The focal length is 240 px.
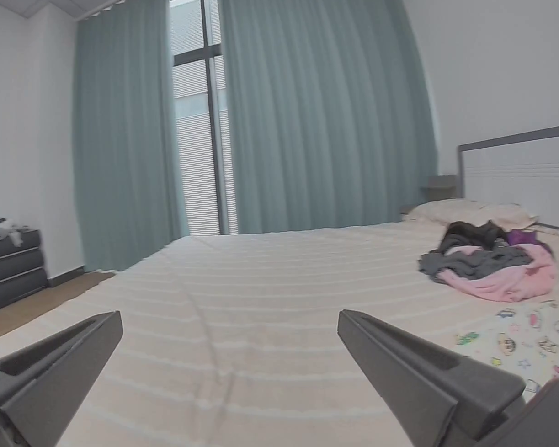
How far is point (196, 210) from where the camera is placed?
1924 millimetres

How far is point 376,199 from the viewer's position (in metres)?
1.814

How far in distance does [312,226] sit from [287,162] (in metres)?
0.521

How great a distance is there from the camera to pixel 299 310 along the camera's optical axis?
1.945 feet

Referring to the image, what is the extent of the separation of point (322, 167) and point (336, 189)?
19.7cm

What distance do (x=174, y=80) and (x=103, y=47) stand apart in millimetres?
965

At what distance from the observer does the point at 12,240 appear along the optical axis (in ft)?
3.691

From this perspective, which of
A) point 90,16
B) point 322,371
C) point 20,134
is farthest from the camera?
point 90,16

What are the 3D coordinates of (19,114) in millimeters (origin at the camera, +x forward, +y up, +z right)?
(1227, 997, -2394)

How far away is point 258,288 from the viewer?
730mm

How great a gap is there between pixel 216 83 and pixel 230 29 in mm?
489

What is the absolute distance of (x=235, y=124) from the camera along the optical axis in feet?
5.671

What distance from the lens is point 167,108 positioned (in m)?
1.698

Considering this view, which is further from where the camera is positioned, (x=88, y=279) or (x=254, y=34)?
(x=88, y=279)

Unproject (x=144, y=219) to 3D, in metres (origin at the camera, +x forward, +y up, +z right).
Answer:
(1.852, 0.018, -1.171)

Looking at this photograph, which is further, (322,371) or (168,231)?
(168,231)

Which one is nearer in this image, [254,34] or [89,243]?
[254,34]

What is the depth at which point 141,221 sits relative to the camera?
6.088ft

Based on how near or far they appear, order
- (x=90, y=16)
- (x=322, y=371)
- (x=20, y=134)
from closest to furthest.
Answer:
(x=322, y=371) < (x=20, y=134) < (x=90, y=16)

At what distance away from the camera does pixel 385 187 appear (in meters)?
1.803

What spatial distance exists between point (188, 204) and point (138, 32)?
178.6 cm

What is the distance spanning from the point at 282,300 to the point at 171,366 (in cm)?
34.5

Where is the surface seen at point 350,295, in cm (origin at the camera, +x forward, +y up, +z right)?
(65.2, -19.7, 19.8)
